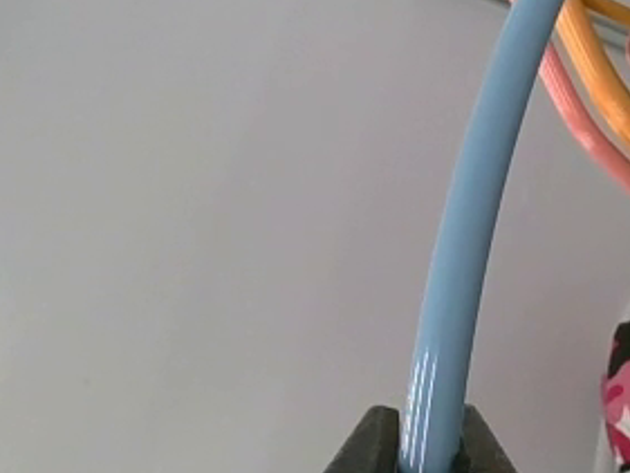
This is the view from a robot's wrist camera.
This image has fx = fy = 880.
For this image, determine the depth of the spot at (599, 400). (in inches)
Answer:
38.3 inches.
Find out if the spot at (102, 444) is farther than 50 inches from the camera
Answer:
No.
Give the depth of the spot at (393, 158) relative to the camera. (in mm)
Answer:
995 millimetres.
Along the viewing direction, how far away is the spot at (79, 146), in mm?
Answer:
953 millimetres.
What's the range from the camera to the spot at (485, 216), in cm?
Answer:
12.2 centimetres.
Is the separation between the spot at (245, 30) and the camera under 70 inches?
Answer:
Yes.
